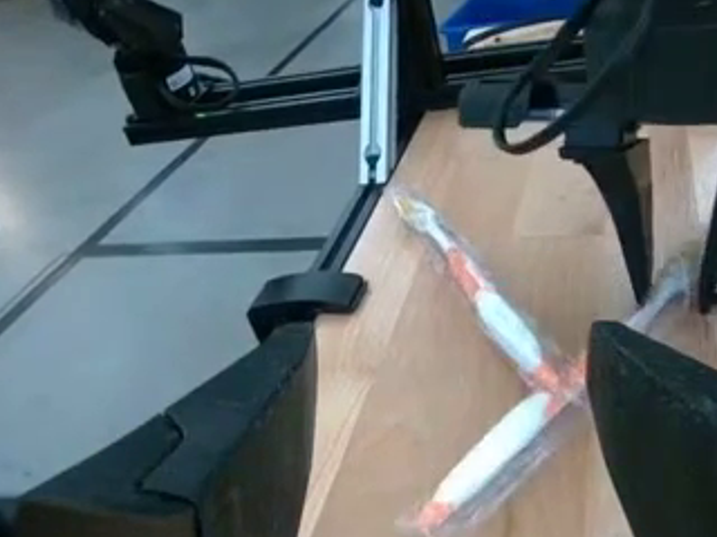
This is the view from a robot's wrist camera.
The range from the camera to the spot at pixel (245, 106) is 62.4 cm.
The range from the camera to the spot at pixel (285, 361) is 9.0 cm.
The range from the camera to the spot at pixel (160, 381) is 173.2 cm.
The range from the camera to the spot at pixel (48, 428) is 169.4 cm.
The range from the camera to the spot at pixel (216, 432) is 7.1 cm.
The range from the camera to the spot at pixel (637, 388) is 8.8 cm.
